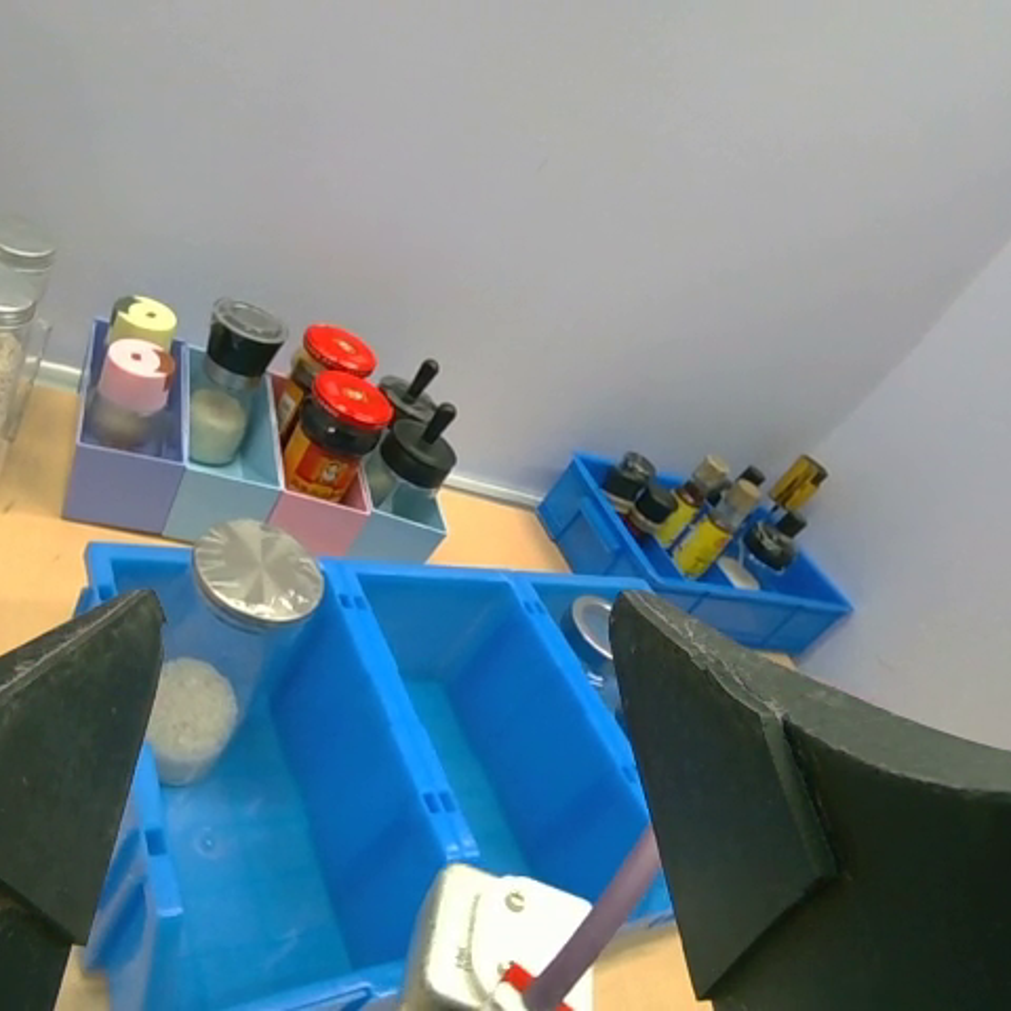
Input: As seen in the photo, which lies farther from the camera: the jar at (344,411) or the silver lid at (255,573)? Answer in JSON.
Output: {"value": "jar"}
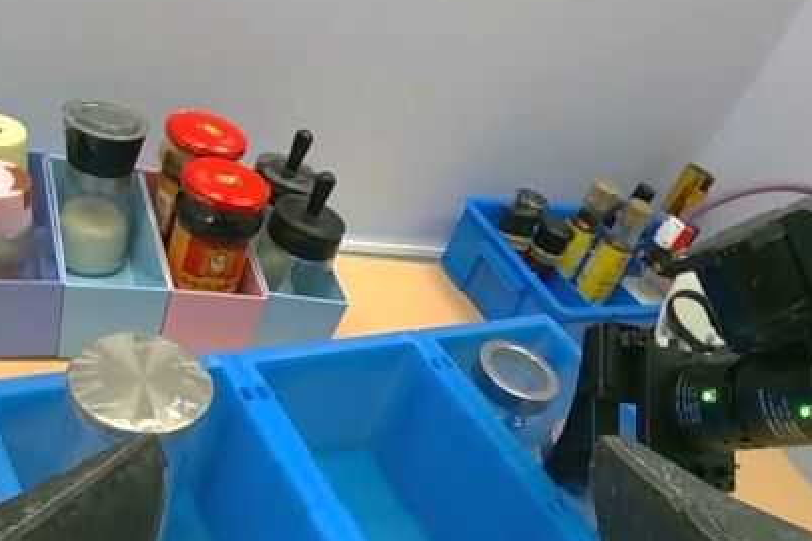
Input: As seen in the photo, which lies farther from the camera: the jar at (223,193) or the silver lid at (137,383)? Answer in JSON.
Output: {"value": "jar"}
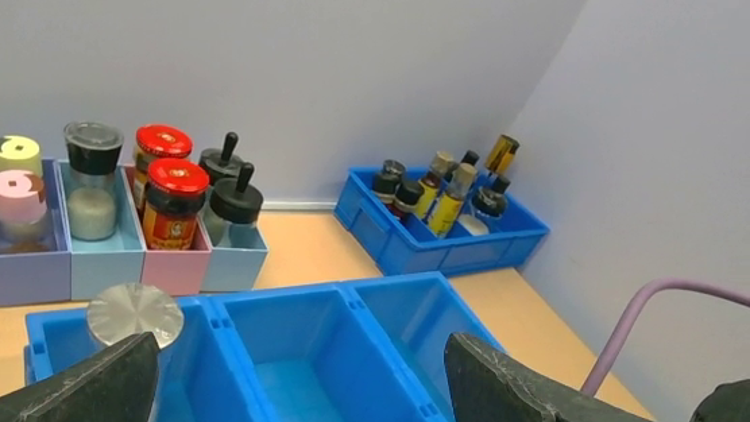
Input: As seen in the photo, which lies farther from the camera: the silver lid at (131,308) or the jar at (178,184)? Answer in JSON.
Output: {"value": "jar"}
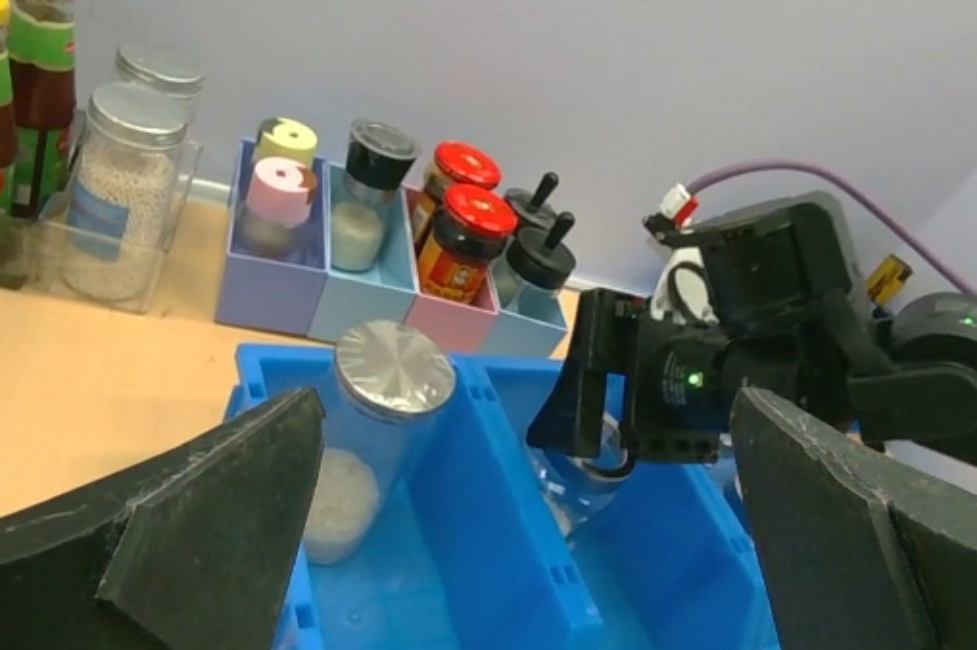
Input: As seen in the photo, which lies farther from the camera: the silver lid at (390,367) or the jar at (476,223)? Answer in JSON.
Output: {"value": "jar"}
